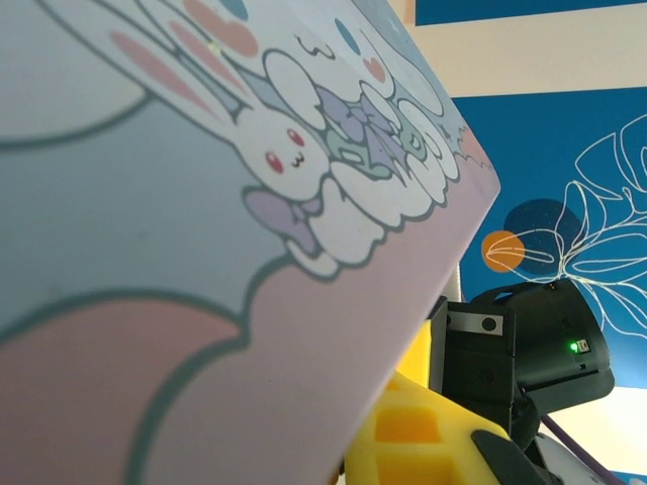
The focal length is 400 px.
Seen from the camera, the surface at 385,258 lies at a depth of 73 mm.
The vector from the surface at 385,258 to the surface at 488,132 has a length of 584 mm.
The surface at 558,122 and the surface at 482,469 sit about 627 mm from each other.
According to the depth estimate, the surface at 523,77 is 570 mm from the camera.
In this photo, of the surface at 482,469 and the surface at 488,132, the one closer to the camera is the surface at 482,469.
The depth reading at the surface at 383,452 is 59 mm.
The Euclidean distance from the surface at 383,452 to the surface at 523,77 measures 641 mm.
